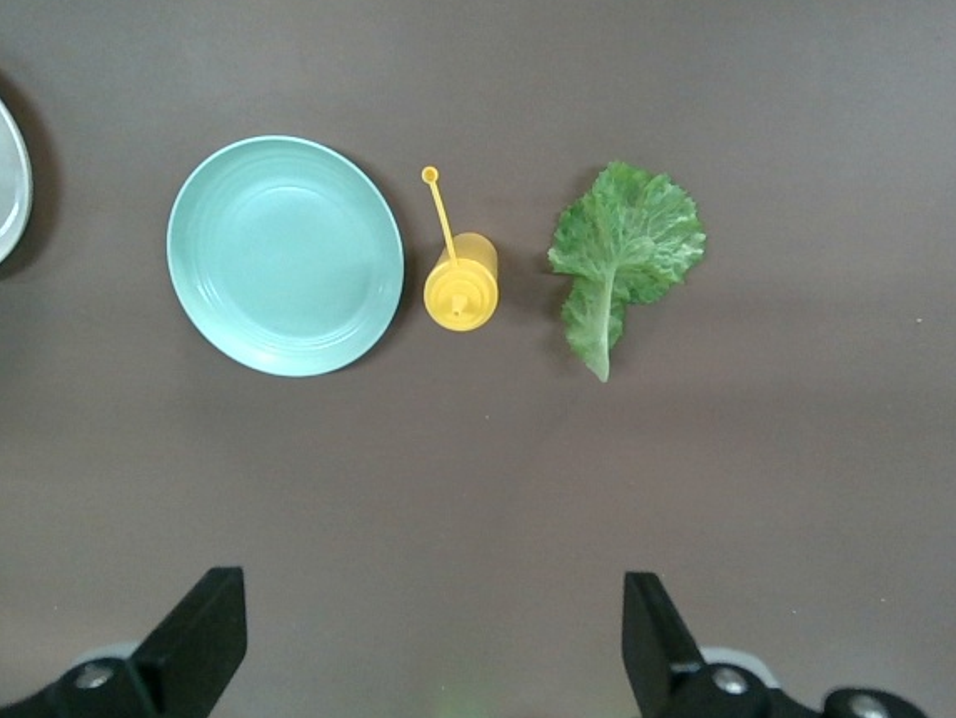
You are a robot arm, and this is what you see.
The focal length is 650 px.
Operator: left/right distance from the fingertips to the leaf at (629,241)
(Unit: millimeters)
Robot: Estimate: 133mm to the right.
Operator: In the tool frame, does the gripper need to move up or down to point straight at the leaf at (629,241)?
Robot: It's up in the gripper's frame.
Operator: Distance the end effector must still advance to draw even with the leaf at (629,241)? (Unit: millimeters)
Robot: 371mm.
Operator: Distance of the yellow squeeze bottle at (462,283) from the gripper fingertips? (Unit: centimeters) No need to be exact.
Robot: 26cm in a straight line.
